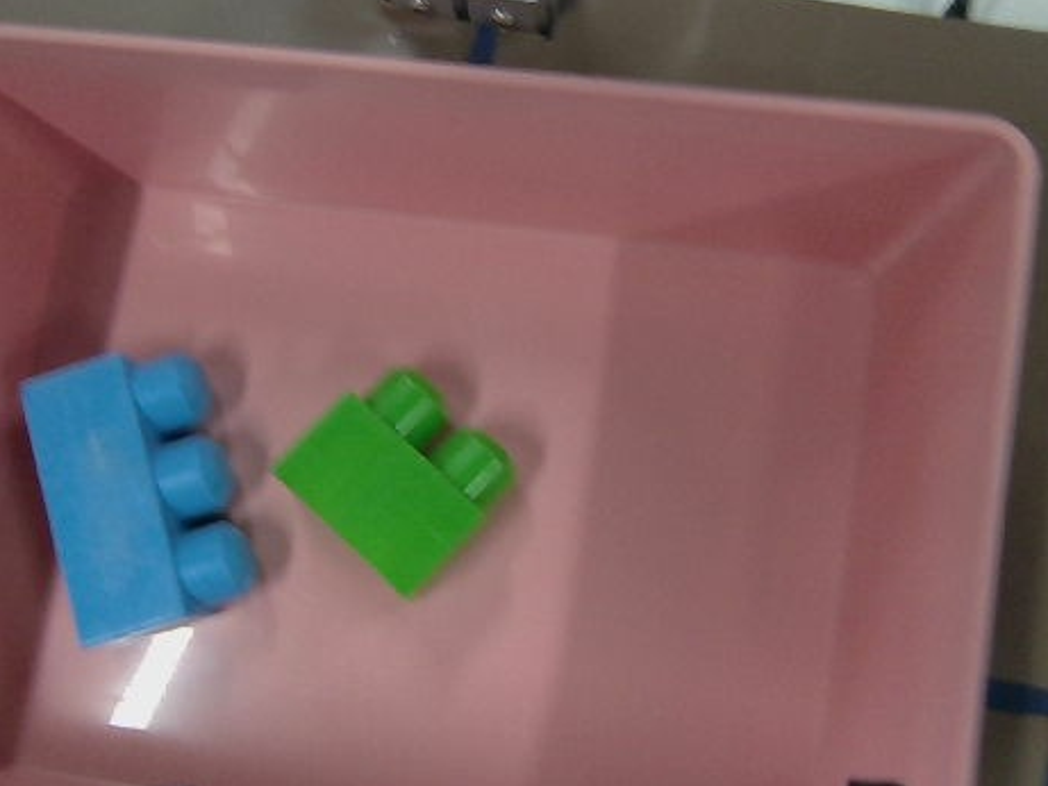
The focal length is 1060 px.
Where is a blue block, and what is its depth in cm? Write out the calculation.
Location: (137, 487)
Edge pixels: (104, 358), (173, 626)
Size in the image = sqrt((173 - 104)**2 + (626 - 358)**2) = 277 px
Actual size ~ 9.5 cm
Distance from the camera = focal length * actual size / size in the image = 1060 * 9.5 / 277 = 36.4 cm
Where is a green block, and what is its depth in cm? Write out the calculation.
Location: (403, 498)
Edge pixels: (334, 406), (467, 539)
Size in the image = sqrt((467 - 334)**2 + (539 - 406)**2) = 188 px
Actual size ~ 6.3 cm
Distance from the camera = focal length * actual size / size in the image = 1060 * 6.3 / 188 = 35.5 cm
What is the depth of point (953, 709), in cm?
26.1
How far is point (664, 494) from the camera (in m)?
0.371
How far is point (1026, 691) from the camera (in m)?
0.351
